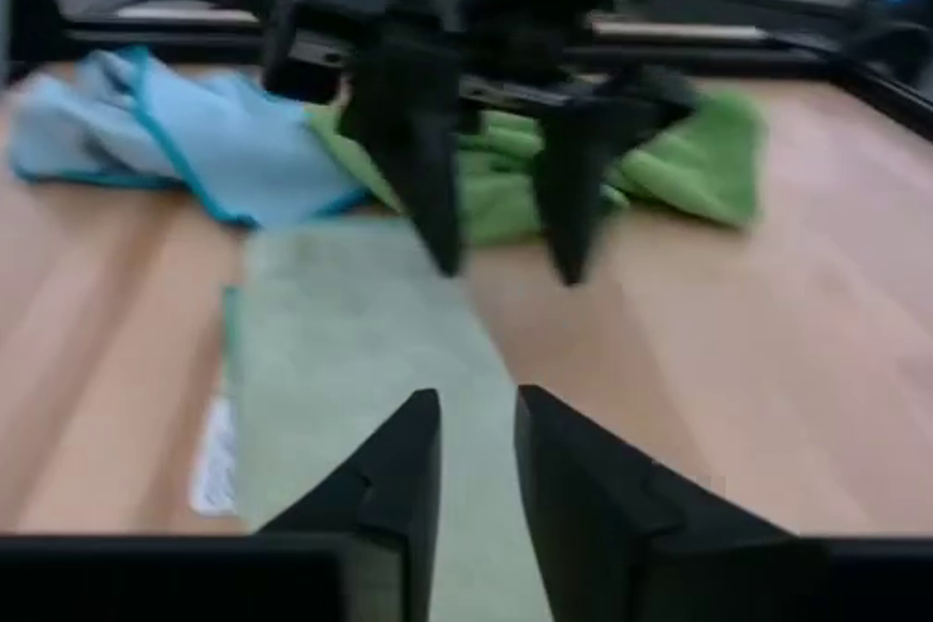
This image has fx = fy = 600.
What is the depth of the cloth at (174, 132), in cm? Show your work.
Physical span ≈ 19.2 cm
Edge pixels: (19, 101), (340, 167)
Apparent span = √((340 − 19)² + (167 − 101)²) = 328 px
Depth = focal length × physical span ÷ apparent span = 600 × 19.2 ÷ 328 = 35.1 cm
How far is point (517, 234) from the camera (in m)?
0.330
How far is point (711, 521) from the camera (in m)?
0.060
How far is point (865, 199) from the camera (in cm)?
38.6
